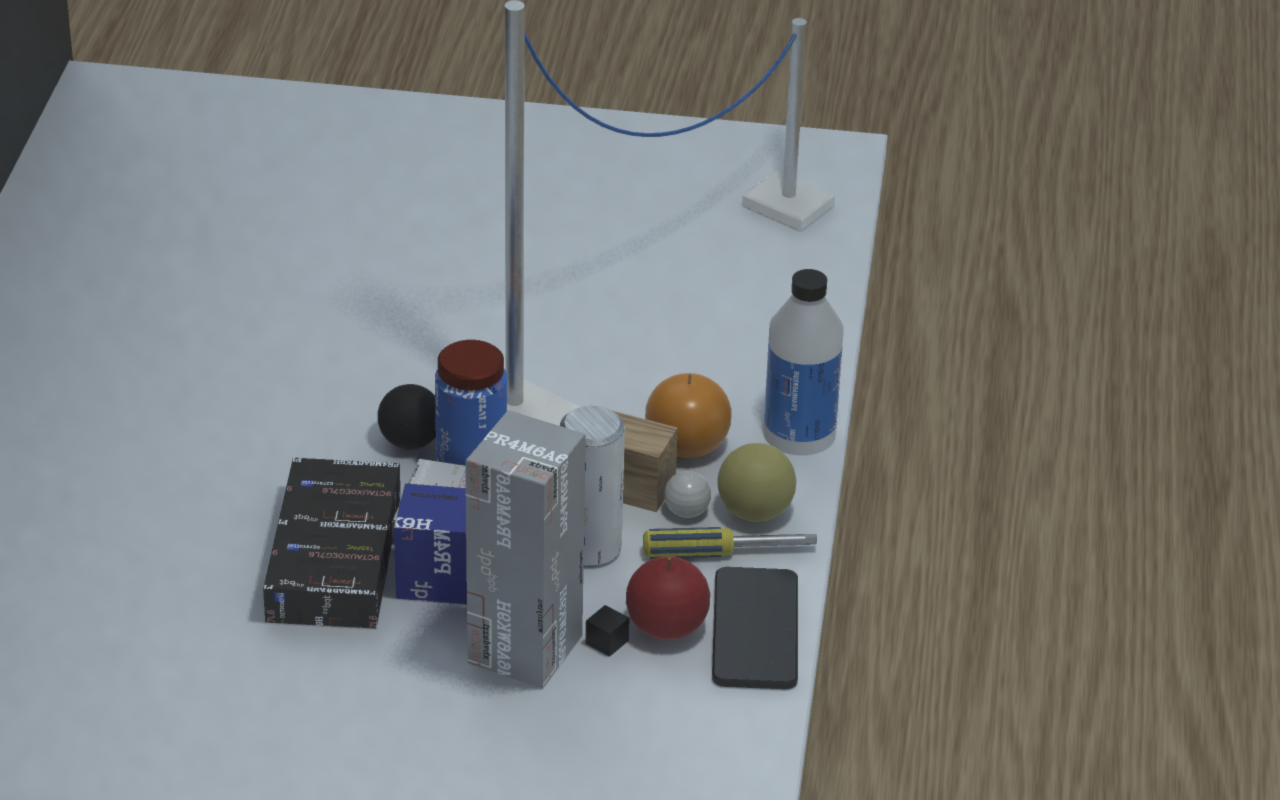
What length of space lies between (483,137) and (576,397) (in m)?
0.433

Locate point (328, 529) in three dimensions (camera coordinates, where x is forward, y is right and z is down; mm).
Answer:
(2730, -257, 107)

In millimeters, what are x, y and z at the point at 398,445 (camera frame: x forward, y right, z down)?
(2859, -208, 39)

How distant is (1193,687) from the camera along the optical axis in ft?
12.976

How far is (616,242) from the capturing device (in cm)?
313.7

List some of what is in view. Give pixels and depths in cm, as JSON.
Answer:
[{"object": "bottle", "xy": [803, 369], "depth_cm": 282.7}, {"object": "phone", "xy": [755, 628], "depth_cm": 268.9}]

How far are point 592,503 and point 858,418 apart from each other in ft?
5.512

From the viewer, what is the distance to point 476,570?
259.4 centimetres

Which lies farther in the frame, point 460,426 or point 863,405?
point 863,405

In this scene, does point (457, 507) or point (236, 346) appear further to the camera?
point (236, 346)

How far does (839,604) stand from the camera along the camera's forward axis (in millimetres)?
4061

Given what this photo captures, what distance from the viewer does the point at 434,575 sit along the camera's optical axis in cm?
270.0

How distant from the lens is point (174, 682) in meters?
2.633

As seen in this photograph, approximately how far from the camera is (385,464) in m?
2.800

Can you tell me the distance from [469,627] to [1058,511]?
1.716m

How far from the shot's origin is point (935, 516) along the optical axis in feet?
13.782

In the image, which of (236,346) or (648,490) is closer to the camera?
(648,490)

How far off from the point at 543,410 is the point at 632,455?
0.141 metres
